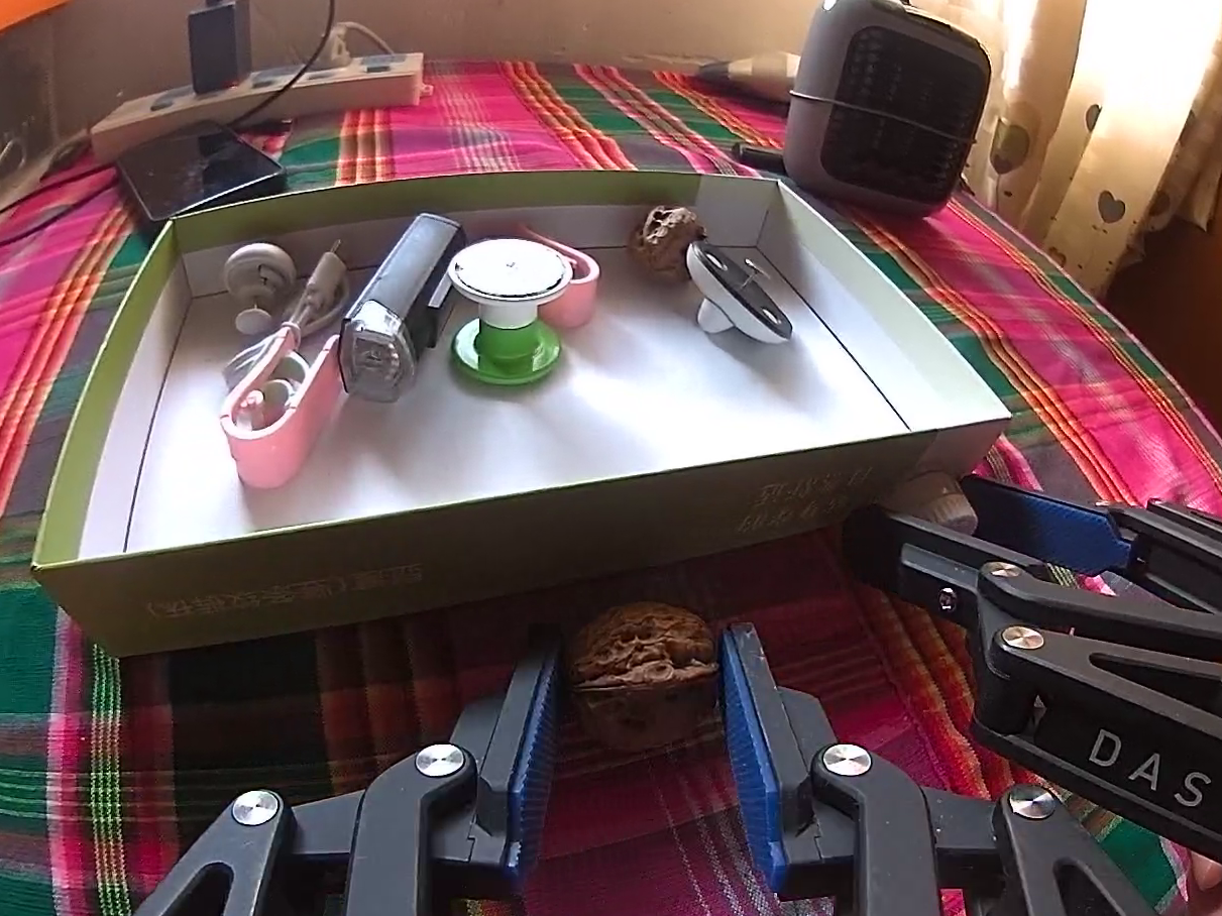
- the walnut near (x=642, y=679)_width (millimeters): 27
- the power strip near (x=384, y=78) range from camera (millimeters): 319
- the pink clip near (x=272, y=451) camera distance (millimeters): 129
